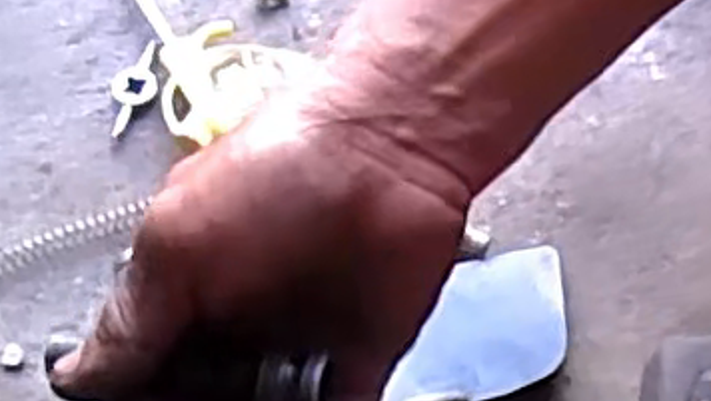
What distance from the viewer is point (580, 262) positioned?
1.600ft

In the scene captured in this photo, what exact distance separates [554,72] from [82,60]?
272 mm

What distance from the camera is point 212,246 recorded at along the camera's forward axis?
328 millimetres

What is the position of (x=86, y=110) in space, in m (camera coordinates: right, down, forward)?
(-0.116, -0.039, 0.524)

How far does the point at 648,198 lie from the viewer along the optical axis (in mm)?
507

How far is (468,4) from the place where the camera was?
0.32m

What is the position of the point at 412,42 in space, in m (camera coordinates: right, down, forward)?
(0.015, -0.042, 0.325)

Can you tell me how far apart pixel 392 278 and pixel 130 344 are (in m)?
0.08

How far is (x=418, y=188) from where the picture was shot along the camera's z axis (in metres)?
0.33

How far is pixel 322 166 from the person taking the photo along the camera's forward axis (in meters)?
0.32

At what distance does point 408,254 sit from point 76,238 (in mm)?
194

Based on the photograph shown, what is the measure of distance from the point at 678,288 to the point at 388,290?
0.18m

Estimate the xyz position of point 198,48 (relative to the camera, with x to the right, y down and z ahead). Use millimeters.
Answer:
(-68, -66, 524)

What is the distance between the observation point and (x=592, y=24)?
0.33 meters

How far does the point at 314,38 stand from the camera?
0.55 metres

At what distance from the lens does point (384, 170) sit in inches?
12.86
